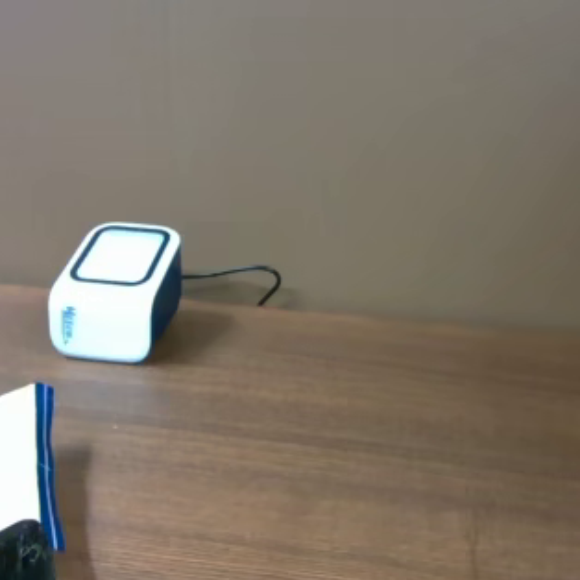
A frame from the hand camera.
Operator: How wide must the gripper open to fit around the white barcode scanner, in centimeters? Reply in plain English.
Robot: About 10.4 centimeters, judging by the image.
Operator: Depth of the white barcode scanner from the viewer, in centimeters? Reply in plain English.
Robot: It's about 50.2 centimeters away.
